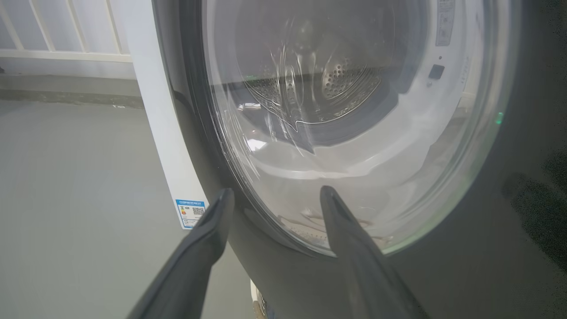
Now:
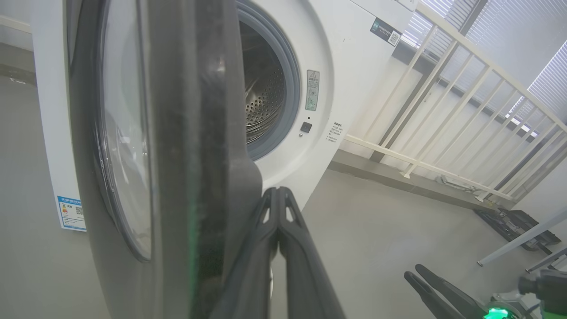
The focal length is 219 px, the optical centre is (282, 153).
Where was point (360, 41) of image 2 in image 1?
out of view
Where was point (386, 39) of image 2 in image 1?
out of view
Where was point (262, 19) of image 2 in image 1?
out of view
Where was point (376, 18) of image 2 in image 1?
out of view
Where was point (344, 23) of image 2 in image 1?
out of view
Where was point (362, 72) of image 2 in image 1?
out of view
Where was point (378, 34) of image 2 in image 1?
out of view
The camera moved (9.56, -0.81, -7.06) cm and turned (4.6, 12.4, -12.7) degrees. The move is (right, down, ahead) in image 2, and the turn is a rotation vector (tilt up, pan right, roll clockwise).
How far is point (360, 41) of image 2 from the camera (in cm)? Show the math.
Same point in image 1: out of view, so can't triangulate
Depth ≈ 38.3 cm
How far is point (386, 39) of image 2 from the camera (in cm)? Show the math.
Same point in image 1: out of view, so can't triangulate
Depth ≈ 38.4 cm
